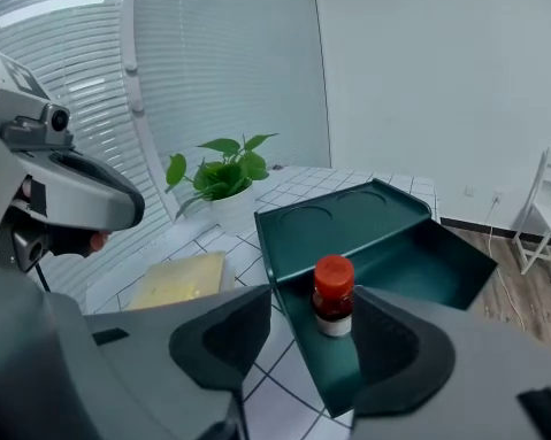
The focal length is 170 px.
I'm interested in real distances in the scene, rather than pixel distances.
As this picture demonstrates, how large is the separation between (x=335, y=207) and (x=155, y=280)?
1.022 feet

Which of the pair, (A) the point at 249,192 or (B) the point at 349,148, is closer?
(A) the point at 249,192

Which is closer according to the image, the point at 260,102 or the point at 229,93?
the point at 229,93

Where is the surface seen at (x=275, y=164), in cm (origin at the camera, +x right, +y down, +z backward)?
(-0.5, -26.2, -80.5)

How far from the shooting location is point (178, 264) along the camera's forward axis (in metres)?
0.274

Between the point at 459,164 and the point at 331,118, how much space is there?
41.43 inches

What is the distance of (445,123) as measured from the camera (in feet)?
2.375

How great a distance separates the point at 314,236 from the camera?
22.6 cm

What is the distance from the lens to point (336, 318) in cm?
13.6

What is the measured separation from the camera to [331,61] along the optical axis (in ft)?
2.821

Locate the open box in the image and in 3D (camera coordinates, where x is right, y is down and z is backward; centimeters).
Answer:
(429,268), at (22.1, 7.8, -19.2)

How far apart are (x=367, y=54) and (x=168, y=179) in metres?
1.346

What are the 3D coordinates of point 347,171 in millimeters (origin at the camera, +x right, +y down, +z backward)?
(256, -173, -567)

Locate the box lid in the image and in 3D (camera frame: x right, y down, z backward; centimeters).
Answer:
[337, 213], at (9.6, -1.0, -25.7)

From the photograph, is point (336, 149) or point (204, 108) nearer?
point (204, 108)

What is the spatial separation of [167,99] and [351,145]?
117.1cm

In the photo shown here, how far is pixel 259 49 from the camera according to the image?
53.9 cm

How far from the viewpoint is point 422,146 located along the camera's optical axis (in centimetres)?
89.6

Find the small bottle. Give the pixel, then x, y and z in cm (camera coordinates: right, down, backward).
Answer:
(333, 295), at (4.2, 5.9, -12.2)

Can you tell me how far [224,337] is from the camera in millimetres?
63
